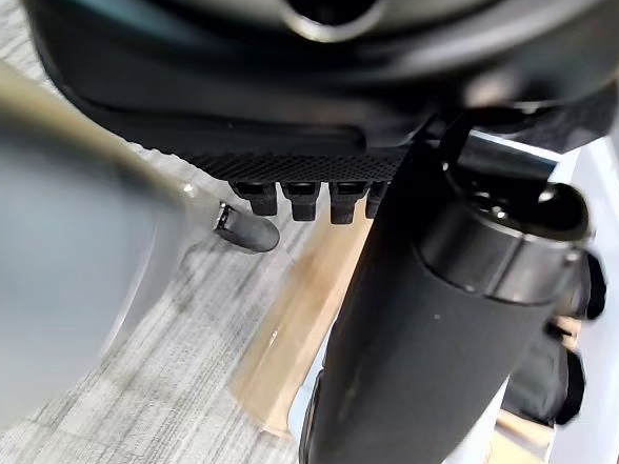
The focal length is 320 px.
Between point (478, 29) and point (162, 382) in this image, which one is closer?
point (478, 29)

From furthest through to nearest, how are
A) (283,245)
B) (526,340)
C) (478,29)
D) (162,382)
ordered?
1. (283,245)
2. (162,382)
3. (526,340)
4. (478,29)

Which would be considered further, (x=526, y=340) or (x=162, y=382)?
(x=162, y=382)

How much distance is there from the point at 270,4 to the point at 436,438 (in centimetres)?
10.8

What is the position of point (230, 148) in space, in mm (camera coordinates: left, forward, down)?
(17, 73, -18)

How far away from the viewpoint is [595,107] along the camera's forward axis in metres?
0.052

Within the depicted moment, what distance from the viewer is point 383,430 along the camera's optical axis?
9.3cm

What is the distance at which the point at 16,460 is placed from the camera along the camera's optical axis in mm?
481

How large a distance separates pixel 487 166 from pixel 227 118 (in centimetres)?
5.0

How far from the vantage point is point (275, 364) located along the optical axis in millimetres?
574

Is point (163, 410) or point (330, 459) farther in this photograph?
point (163, 410)

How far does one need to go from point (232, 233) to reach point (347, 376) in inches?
20.29

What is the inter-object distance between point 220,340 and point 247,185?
0.553 metres

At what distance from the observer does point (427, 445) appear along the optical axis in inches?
3.53

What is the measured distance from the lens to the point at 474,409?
80 millimetres

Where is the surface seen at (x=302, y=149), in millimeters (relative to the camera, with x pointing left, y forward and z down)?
(1, 71, -18)

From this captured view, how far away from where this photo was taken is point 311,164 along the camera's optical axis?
90 millimetres

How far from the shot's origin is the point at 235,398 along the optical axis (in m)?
0.624

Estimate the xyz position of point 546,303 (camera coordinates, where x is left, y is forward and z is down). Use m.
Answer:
(-0.048, 0.061, 0.014)

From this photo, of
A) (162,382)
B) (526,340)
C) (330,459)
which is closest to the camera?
(526,340)

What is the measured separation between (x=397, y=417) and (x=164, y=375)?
1.927ft

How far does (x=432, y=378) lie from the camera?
3.11 inches

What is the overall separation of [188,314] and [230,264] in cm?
11.2
